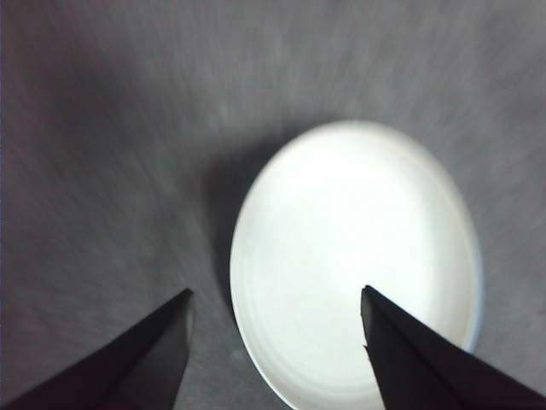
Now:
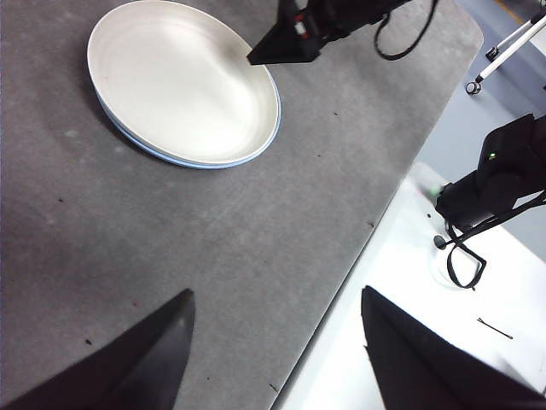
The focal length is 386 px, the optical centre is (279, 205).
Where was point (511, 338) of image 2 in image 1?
out of view
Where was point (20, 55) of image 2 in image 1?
[143, 173]
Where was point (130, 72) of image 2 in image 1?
[284, 219]
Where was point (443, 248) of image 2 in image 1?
out of view
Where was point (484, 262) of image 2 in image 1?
out of view
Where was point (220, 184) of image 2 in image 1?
out of view
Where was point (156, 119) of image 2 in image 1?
[298, 306]
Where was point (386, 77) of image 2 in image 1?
out of view
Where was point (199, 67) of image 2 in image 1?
[379, 214]
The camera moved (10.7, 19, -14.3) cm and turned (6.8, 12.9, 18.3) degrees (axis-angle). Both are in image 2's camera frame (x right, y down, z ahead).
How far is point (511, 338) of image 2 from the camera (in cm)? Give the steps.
Same point in image 1: out of view, so can't triangulate
Depth by eye ≈ 48.4 cm
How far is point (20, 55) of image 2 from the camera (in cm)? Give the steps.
Same point in image 1: (143, 173)
Lens distortion: small
With the camera's turn undone = (143, 173) rotated by (-6.8, -12.9, -18.3) degrees = (39, 282)
Disparity in y = 282 - 55 = 227 px
Pixels from centre = 282 - 205 = 77 px
Depth = (focal length · move down - pixels from centre · move ahead) / disparity = (386 · 19 - 77 · (-14.3)) / 227 = (7334 - (-1101.1)) / 227 = 8435.1 / 227 = 37.2 cm
